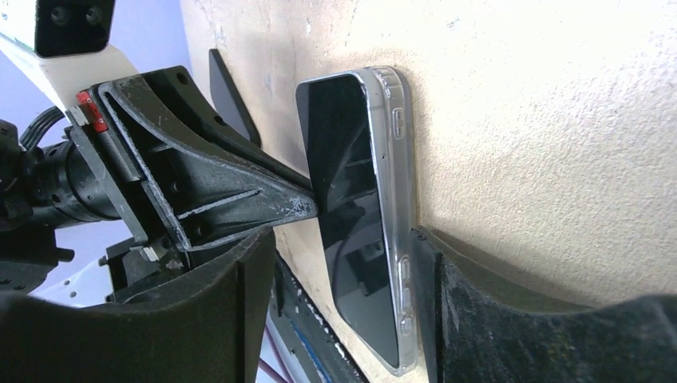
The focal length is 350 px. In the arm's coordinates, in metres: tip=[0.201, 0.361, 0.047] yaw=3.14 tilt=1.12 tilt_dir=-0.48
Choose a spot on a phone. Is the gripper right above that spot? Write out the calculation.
Phone: pixel (354, 105)
Going straight down, the gripper lands at: (370, 224)
Gap right in the image ≈ -0.010 m
Gap up in the image ≈ 0.051 m
Image right, in the arm's axes = (cos(yaw), sin(yaw)) = (cos(3.14), sin(3.14)) = (-1.000, 0.002)
Image up, in the arm's axes = (-sin(yaw), cos(yaw)) = (-0.002, -1.000)
Move = gap right × image right + gap up × image up = -0.010 × (-1.000, 0.002) + 0.051 × (-0.002, -1.000) = (0.010, -0.051) m
Goal = tip + move = (0.201, 0.361) + (0.010, -0.051) = (0.211, 0.310) m
Length of the move = √(0.010² + (-0.051)²) = 0.052 m
Lined up (within 0.02 m)? 0.052 ≥ 0.02, so no
